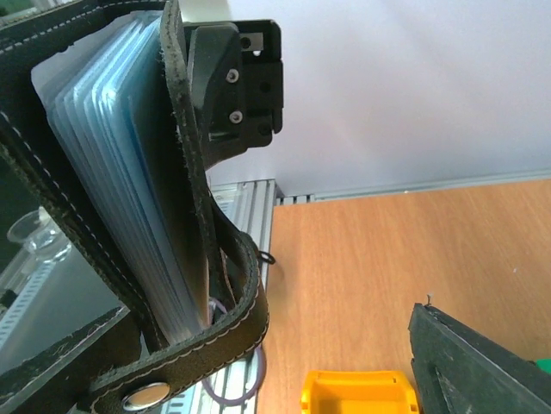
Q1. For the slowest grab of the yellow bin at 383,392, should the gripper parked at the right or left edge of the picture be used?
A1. left

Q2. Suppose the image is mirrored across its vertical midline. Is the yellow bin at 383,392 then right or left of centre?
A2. left

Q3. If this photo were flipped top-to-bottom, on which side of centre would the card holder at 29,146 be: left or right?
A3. left

